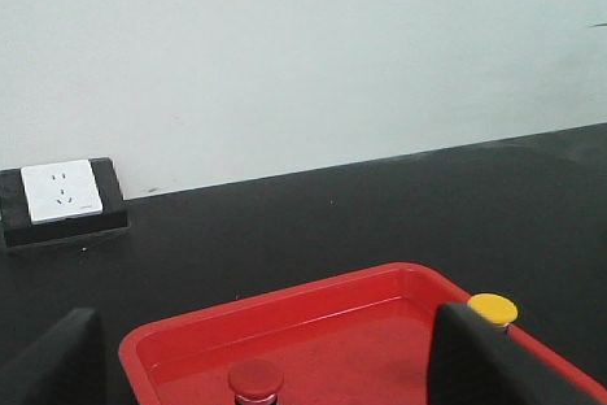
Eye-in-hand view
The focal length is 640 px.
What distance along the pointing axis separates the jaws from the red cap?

25.6 cm more.

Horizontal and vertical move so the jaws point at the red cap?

You'd go 0.8 cm left and 20.8 cm down.

